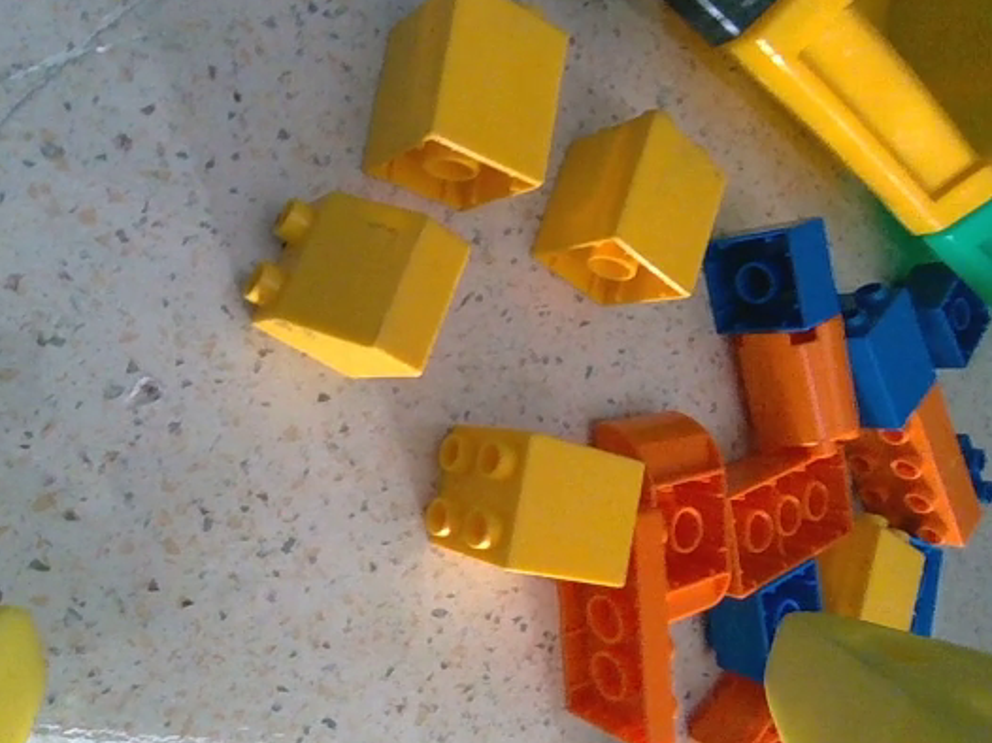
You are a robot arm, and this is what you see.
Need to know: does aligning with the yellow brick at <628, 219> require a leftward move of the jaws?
nope
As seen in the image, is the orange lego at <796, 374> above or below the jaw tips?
The orange lego at <796, 374> appears above the jaw tips in the image.
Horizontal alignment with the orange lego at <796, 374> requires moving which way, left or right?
To center on the orange lego at <796, 374>, the arm must translate right.
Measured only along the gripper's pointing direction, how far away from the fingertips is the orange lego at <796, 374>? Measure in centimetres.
Only counting the approach direction, the orange lego at <796, 374> is forward of the fingertip plane by 14.0 centimetres.
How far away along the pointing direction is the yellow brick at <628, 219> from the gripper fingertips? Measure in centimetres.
Ignoring sideways offset, the yellow brick at <628, 219> is ahead of the fingertips along the tool axis by 11.3 centimetres.
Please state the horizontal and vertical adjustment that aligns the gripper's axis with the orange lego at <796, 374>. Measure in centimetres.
To line the gripper up with the orange lego at <796, 374> in its own frame, it should move 12.4 centimetres to the right and 3.0 centimetres down.
